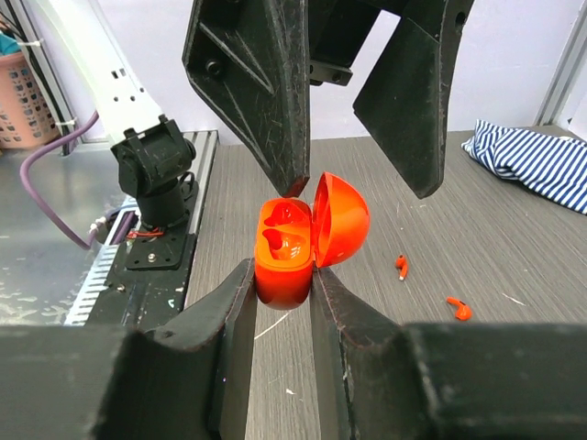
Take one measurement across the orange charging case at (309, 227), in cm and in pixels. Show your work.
Physical span ≈ 4.6 cm
Edge pixels: (256, 279), (352, 187)
Apparent span = √((352 - 256)² + (279 - 187)²) = 133 px
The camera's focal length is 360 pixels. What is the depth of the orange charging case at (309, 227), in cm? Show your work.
Depth = focal length × physical span / apparent span = 360 × 4.6 / 133 = 12.5 cm
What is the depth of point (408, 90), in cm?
17.0
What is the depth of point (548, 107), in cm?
76.4
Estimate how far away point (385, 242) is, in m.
0.482
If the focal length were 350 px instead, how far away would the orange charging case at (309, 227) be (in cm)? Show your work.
Depth = focal length × physical span / apparent span = 350 × 4.6 / 133 = 12.1 cm
